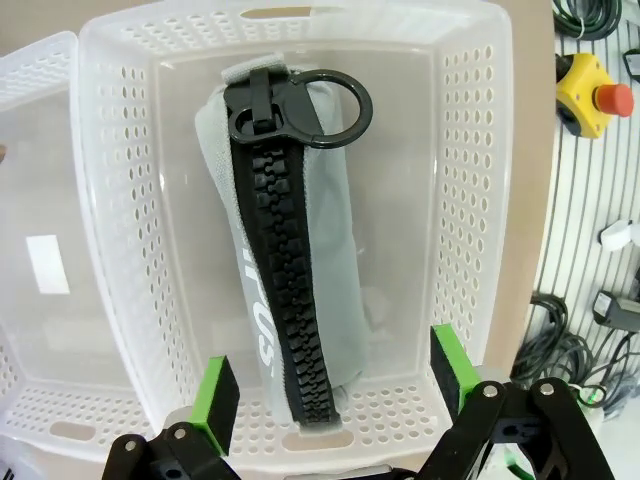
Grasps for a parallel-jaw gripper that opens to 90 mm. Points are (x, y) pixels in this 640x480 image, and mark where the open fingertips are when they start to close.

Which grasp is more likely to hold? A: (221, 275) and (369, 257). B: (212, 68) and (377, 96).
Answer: A

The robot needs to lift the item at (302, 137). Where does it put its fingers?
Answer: [[223, 274], [363, 281]]

